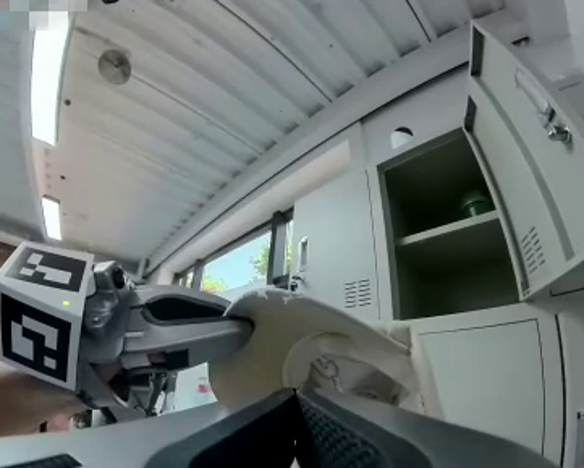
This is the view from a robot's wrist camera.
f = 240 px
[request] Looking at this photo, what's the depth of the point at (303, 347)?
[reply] 207 mm
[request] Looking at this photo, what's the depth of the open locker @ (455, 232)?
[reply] 496 mm
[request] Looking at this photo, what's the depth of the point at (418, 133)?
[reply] 1167 mm
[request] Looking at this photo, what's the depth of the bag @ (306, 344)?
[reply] 205 mm
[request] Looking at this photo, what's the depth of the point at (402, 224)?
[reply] 657 mm
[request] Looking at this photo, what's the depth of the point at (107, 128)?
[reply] 1770 mm
